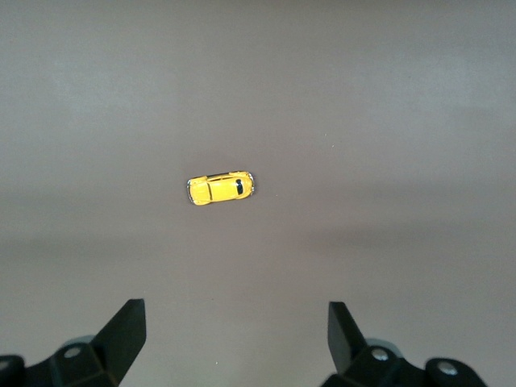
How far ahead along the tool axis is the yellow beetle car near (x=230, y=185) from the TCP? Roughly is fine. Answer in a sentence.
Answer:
In the pointing direction, the distance still to close between the jaws and the yellow beetle car near (x=230, y=185) is 35 cm.
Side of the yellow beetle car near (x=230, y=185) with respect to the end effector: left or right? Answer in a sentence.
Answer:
Aligning the TCP with the yellow beetle car near (x=230, y=185) requires a shift to the left.
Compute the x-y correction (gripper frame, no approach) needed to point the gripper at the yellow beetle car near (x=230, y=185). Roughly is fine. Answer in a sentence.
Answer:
The alignment correction needed for the yellow beetle car near (x=230, y=185) in the gripper's frame is 3 cm to the left and 3 cm up.
